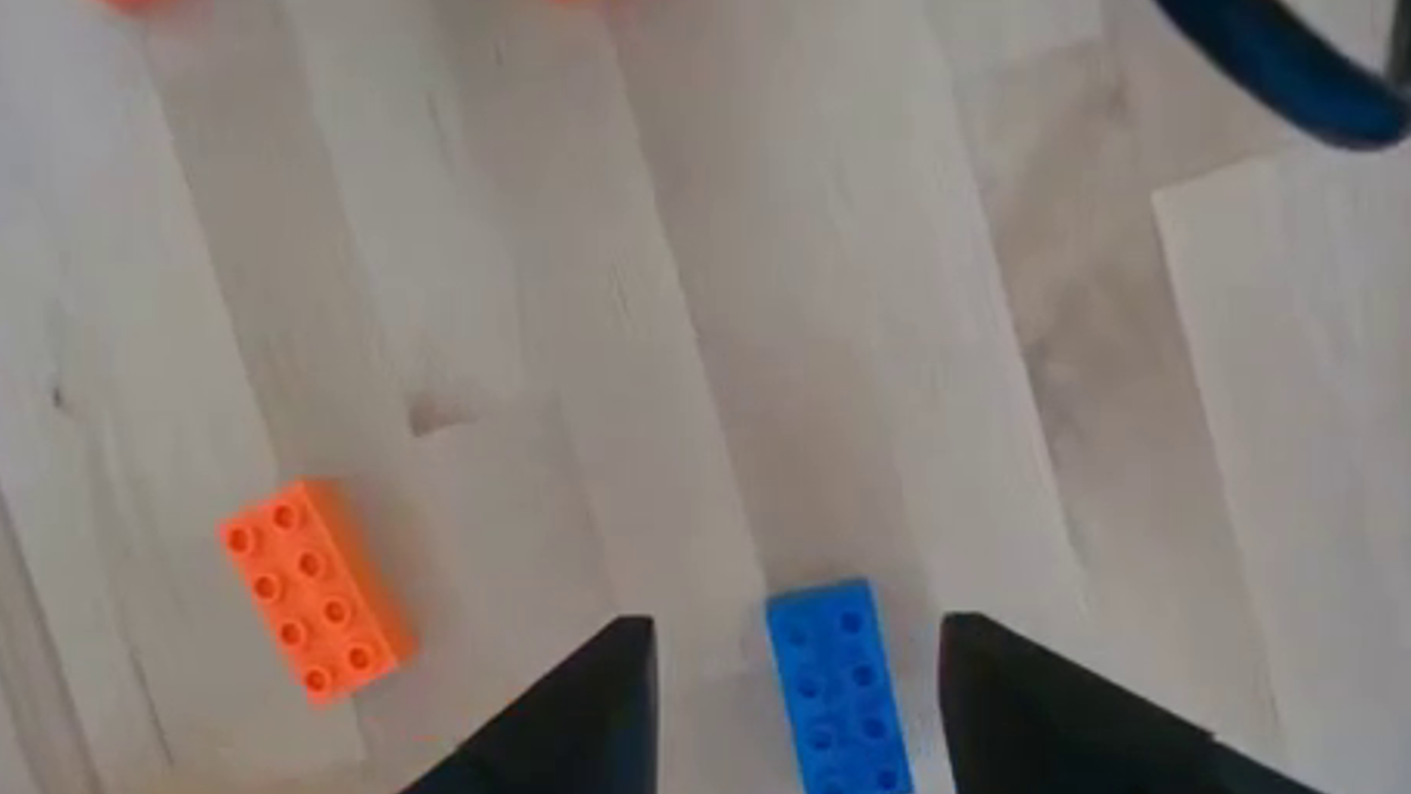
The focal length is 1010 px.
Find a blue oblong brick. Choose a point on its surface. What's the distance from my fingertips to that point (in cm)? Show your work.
Where the fingertips would meet: at (794, 669), depth: about 10.9 cm
Blue oblong brick: at (835, 696), depth: about 29.8 cm
Ahead = object depth - fingertip depth = 29.8 - 10.9 = 18.9 cm
Right of the fingertips: about 3.1 cm
Down from the fingertips: about 4.0 cm
Distance = sqrt(ahead^2 + right^2 + down^2) = sqrt(18.9^2 + 3.1^2 + 4.0^2) = 19.6 cm
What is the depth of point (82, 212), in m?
0.32
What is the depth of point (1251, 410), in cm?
30.1
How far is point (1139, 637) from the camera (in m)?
0.31
